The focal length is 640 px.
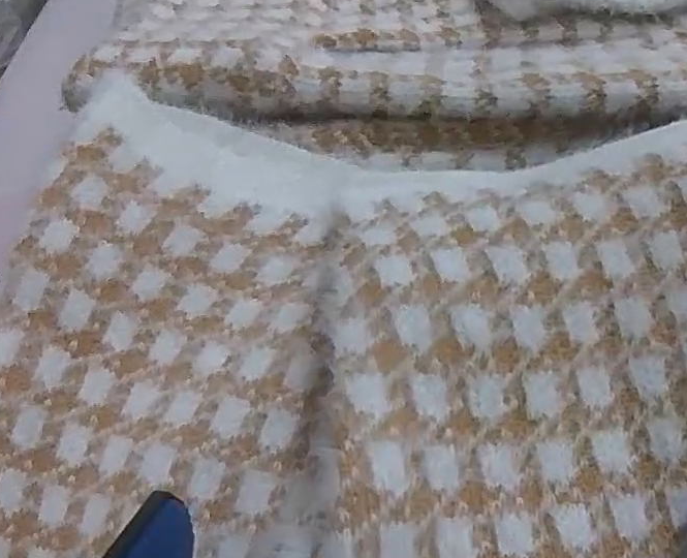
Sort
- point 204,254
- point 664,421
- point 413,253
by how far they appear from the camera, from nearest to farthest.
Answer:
point 664,421 → point 413,253 → point 204,254

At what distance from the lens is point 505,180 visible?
14.2cm

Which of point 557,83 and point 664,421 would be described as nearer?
point 664,421

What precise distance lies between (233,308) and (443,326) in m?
0.050

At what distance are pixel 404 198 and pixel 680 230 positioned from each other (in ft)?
0.204

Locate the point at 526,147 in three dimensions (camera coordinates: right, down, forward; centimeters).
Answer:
(4.6, -3.4, 15.5)

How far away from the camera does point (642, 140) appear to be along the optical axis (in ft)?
0.440

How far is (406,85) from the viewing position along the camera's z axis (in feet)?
0.524

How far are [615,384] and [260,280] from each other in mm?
81

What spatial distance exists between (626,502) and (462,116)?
0.105 metres

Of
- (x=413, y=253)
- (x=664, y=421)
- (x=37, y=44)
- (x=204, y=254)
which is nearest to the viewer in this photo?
(x=664, y=421)

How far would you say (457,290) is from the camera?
0.121 metres

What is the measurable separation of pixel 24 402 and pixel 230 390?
0.047m

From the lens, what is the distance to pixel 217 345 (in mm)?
139

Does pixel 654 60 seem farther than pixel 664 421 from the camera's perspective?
Yes

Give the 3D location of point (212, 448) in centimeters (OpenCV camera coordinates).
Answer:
(-2.8, 3.4, 12.6)

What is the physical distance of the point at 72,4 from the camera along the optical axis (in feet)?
1.035

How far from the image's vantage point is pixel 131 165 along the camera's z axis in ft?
0.488

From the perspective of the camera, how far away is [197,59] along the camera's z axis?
168 mm

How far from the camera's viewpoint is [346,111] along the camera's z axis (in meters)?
0.168

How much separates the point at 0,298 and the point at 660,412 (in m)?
0.141

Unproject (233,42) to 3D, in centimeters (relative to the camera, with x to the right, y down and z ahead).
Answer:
(-3.2, -6.7, 17.0)

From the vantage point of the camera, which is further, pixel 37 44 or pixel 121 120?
pixel 37 44
